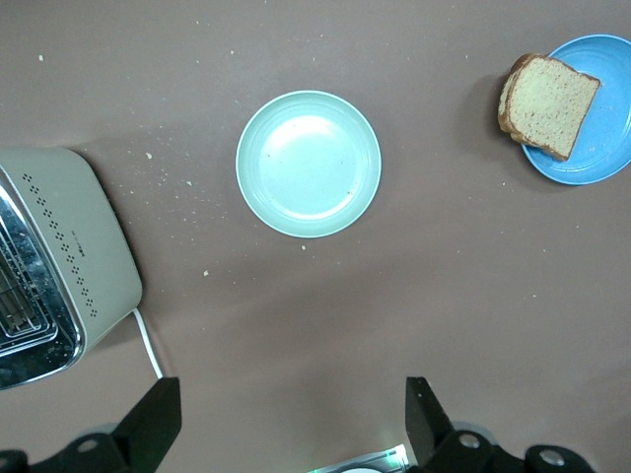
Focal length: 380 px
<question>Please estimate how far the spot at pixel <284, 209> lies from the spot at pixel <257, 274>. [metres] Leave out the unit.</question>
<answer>0.108</answer>
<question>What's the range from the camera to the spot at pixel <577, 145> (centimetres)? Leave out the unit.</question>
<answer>54.7</answer>
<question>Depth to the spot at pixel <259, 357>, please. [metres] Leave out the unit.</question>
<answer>0.606</answer>
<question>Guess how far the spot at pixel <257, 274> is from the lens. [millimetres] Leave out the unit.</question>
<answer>576</answer>
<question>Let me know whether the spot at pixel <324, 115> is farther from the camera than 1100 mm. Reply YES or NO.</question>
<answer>NO</answer>
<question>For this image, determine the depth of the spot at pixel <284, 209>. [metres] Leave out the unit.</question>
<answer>0.550</answer>
